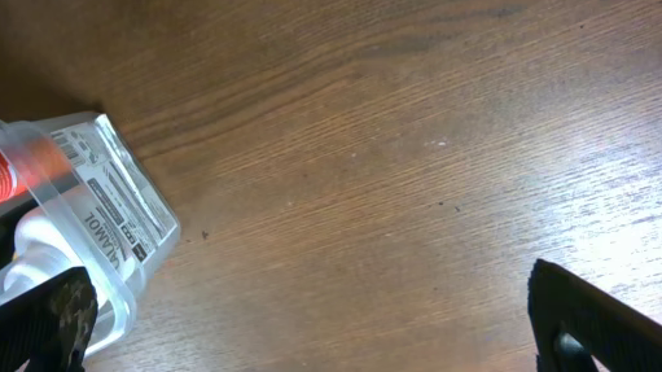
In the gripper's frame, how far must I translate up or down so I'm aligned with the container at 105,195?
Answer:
down 6.1 centimeters
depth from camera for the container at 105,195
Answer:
24.4 centimeters
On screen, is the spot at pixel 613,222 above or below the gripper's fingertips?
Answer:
above
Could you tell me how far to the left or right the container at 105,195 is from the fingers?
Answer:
left 11.1 centimeters
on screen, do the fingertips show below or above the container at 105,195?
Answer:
below
